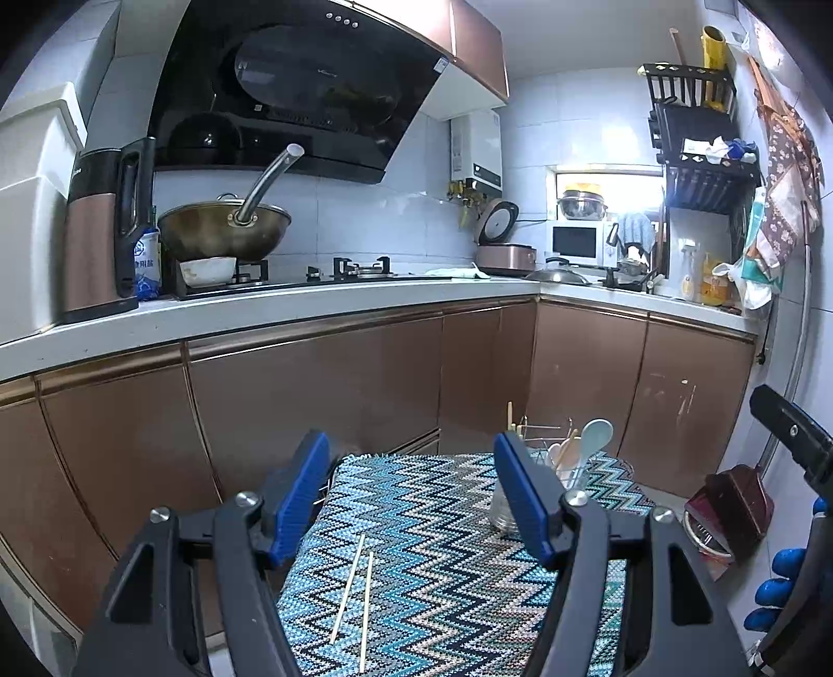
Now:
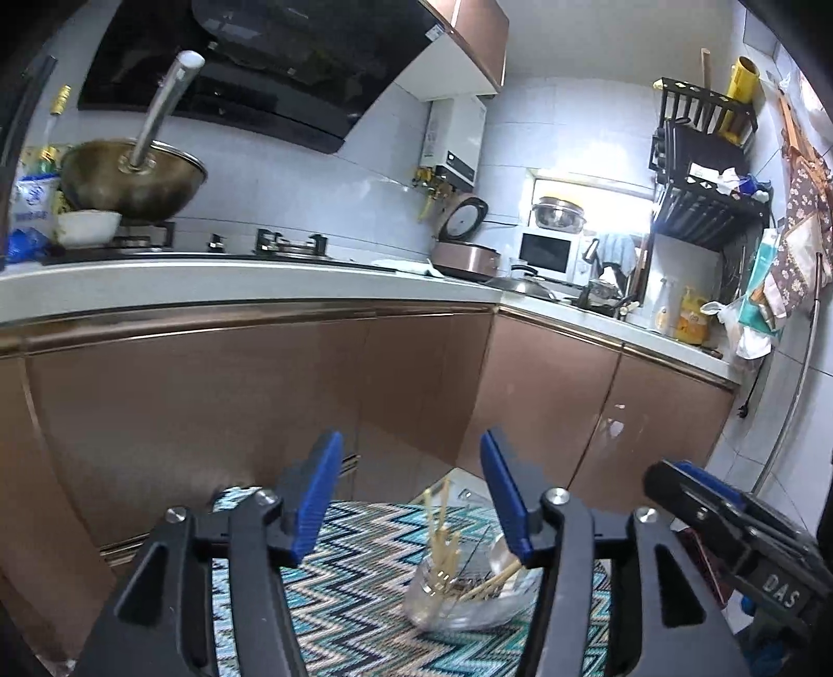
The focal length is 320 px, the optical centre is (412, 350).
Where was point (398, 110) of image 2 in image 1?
[423, 134]
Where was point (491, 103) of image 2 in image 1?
[503, 110]
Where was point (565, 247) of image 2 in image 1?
[591, 234]
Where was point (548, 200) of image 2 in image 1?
[570, 193]
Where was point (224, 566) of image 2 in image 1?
[351, 508]
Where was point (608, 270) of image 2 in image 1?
[632, 249]
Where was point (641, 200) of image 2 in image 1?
[653, 178]
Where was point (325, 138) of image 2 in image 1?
[368, 171]
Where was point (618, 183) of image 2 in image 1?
[630, 165]
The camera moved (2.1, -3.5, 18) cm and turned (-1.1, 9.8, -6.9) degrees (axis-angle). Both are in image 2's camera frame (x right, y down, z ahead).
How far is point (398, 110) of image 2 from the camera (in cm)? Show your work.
Same point in image 1: (423, 134)
Lens distortion: too large to triangulate
Depth ≈ 111.8 cm
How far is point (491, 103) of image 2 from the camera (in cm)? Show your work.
Same point in image 1: (503, 110)
Lens distortion: too large to triangulate
Depth ≈ 144.6 cm
